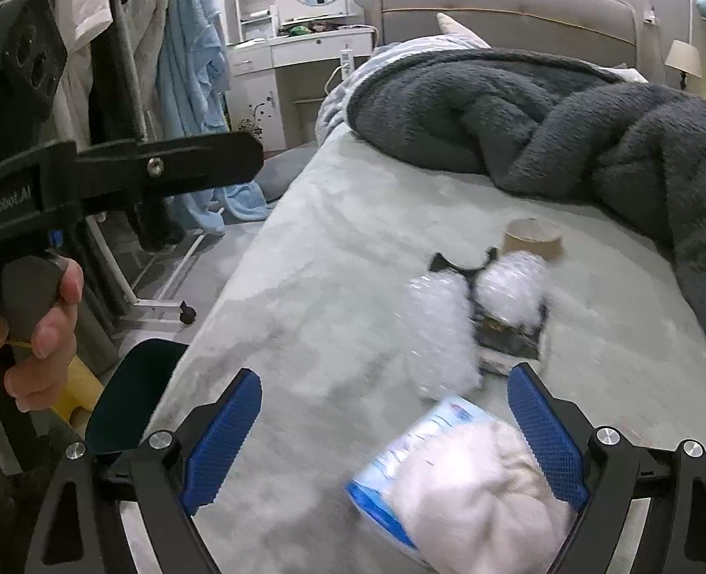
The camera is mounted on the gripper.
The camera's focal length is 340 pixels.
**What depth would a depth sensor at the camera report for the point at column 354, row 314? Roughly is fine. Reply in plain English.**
The camera is separated from the point at column 354, row 314 by 23 cm.

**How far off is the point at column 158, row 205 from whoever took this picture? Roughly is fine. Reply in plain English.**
Relative to the camera, the point at column 158, row 205 sits at a depth of 60 cm.

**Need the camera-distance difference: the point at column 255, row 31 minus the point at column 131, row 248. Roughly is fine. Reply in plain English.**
Along the depth axis, the point at column 255, row 31 lies beyond the point at column 131, row 248 by 58 cm.

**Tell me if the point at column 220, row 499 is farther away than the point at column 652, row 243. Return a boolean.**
False

